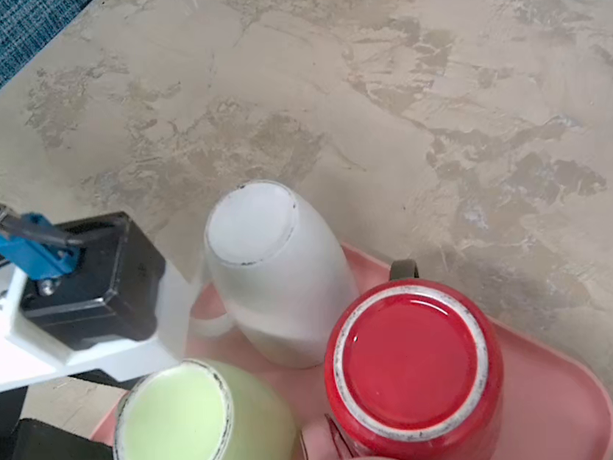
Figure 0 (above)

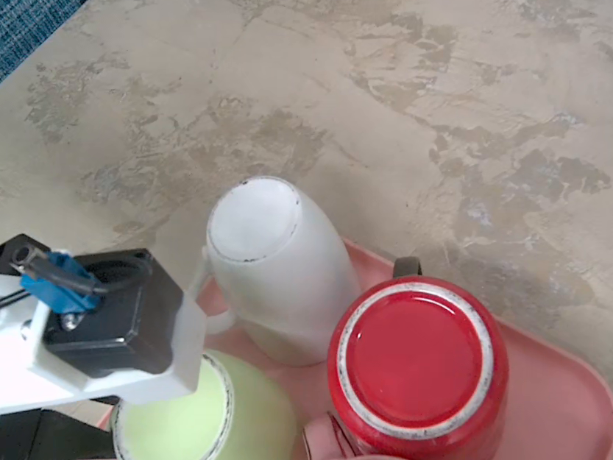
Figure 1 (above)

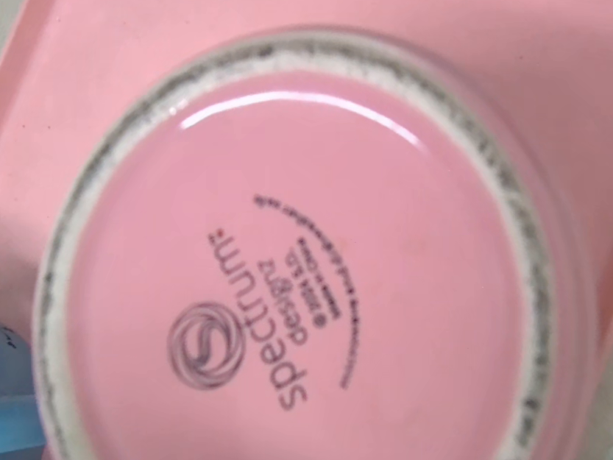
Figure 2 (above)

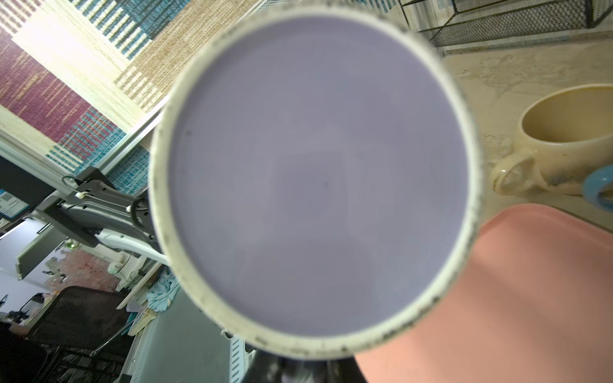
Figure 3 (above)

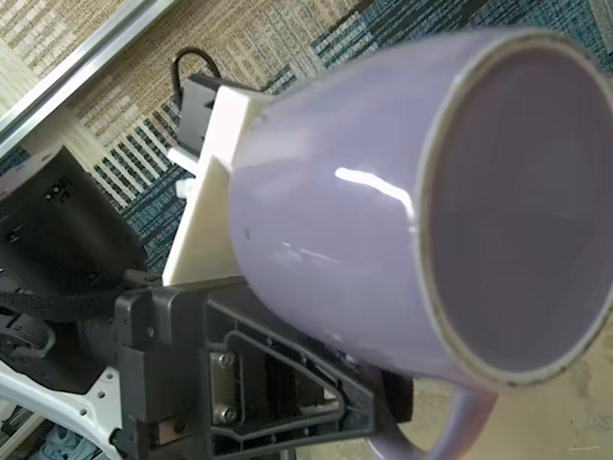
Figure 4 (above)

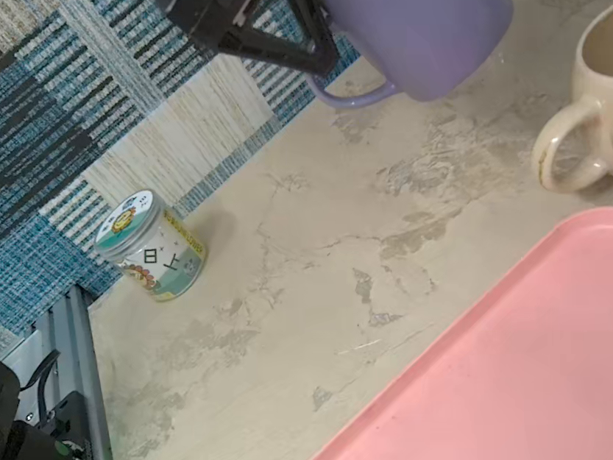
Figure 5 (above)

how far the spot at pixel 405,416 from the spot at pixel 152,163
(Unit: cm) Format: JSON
{"value_cm": 51.8}
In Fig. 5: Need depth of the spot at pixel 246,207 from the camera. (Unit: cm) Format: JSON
{"value_cm": 59.0}
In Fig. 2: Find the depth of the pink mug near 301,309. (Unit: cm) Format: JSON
{"value_cm": 7.0}
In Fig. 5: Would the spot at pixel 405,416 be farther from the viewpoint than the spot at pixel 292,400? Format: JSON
{"value": false}
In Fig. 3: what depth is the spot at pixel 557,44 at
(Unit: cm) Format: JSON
{"value_cm": 40.4}
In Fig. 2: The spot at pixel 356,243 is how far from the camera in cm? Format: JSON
{"value_cm": 6.9}
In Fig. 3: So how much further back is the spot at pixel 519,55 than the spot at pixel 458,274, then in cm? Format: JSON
{"value_cm": 38.5}
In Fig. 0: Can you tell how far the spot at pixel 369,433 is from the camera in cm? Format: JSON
{"value_cm": 20.9}
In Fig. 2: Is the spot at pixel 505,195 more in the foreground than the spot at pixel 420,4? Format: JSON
{"value": true}
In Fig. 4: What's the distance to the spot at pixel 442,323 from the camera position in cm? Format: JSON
{"value_cm": 9.4}
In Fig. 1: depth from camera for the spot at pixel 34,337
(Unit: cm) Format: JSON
{"value_cm": 15.3}
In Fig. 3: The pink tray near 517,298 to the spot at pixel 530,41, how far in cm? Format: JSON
{"value_cm": 52.0}
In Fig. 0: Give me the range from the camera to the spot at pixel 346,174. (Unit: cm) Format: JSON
{"value_cm": 40.5}
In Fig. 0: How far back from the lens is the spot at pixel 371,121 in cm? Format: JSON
{"value_cm": 42.9}
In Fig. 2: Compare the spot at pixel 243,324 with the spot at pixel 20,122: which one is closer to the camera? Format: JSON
{"value": "spot at pixel 243,324"}
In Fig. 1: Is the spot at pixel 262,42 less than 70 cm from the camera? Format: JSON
{"value": true}
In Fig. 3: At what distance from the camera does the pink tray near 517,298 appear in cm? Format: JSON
{"value_cm": 22.8}
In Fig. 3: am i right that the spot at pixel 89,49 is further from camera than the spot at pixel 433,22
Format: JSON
{"value": false}
